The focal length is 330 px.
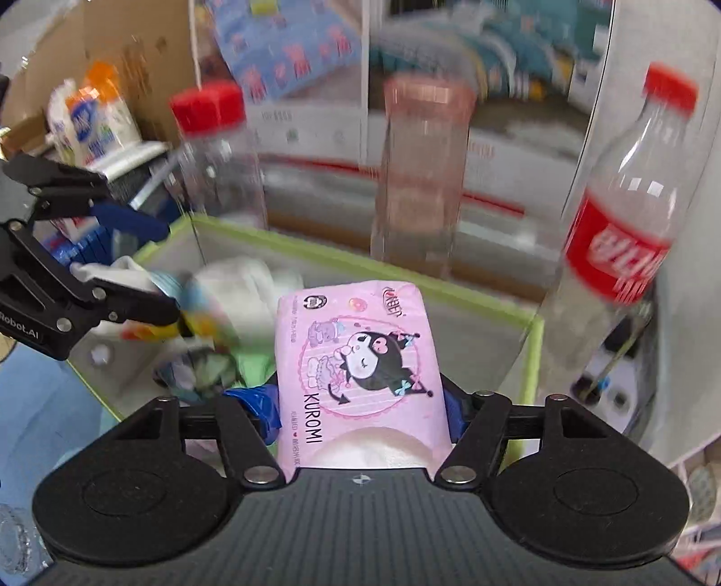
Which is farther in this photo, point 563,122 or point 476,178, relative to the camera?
point 476,178

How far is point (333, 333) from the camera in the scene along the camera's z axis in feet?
0.426

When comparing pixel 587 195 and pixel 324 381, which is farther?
pixel 587 195

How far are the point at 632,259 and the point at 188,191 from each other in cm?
30.8

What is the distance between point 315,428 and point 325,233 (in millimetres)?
217

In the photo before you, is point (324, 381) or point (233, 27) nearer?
point (324, 381)

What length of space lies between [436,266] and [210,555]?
202mm

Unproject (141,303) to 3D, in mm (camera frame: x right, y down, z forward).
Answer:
(-110, 4, 141)

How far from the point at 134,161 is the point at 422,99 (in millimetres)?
307

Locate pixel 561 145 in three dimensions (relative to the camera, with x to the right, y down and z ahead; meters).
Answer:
(0.167, -0.125, 0.227)

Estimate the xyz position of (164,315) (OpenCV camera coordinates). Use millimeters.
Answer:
(-105, 11, 157)

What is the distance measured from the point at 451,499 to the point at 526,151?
28.0 cm

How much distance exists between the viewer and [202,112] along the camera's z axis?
190 millimetres

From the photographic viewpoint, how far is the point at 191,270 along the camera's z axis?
0.864 ft

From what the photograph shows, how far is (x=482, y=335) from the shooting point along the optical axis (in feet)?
0.634

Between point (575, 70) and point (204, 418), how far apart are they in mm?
311

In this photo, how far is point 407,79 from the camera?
0.156 metres

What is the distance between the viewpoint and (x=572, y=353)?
19.8 centimetres

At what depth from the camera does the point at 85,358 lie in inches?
6.95

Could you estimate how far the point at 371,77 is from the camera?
24.7 centimetres

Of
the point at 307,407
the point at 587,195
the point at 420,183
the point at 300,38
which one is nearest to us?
the point at 307,407

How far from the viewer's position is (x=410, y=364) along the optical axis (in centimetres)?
12.3

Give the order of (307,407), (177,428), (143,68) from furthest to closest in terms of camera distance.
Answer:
(143,68) → (307,407) → (177,428)
